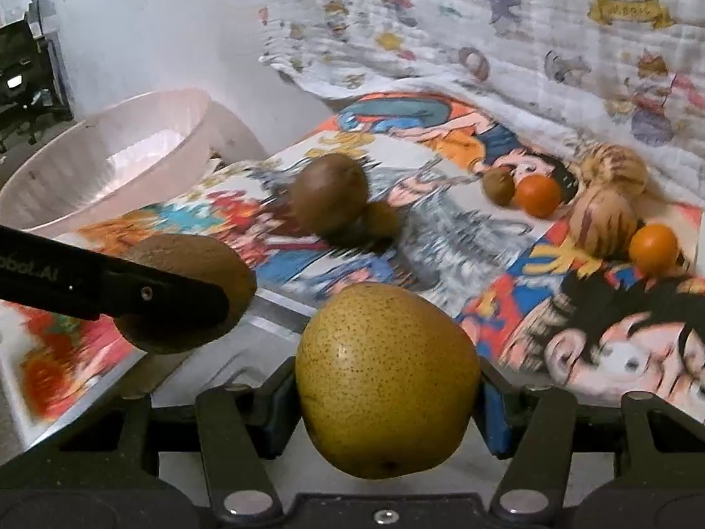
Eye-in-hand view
Going left to right through the image, is the small brown round fruit seen at (380, 216) the first of the orange seen at (537, 193) and the small brown round fruit seen at (380, 216) you would count? yes
From the camera's viewpoint, would 'go right of the small brown round fruit seen at (380, 216)' be a good hint for finding the orange seen at (537, 193)? yes
